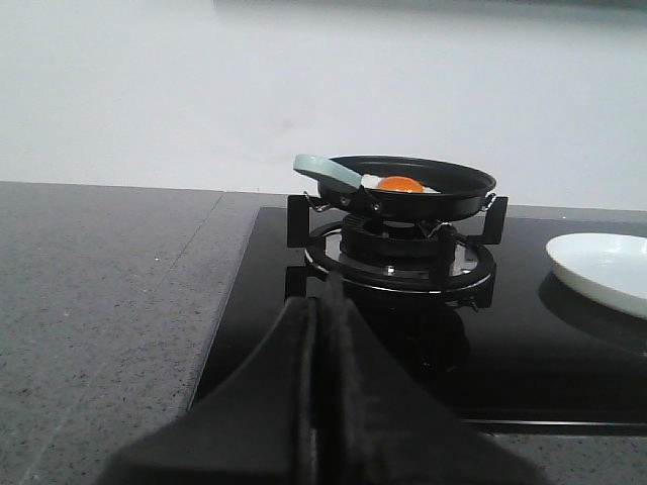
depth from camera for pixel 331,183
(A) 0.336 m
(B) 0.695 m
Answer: A
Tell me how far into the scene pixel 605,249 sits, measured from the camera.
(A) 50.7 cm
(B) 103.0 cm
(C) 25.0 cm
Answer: A
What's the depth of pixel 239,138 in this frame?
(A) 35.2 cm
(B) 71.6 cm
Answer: B
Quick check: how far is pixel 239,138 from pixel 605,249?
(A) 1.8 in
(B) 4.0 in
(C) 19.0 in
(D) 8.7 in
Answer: C
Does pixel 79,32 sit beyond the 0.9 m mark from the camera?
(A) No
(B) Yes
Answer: A
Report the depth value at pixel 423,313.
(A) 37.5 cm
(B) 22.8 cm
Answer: A
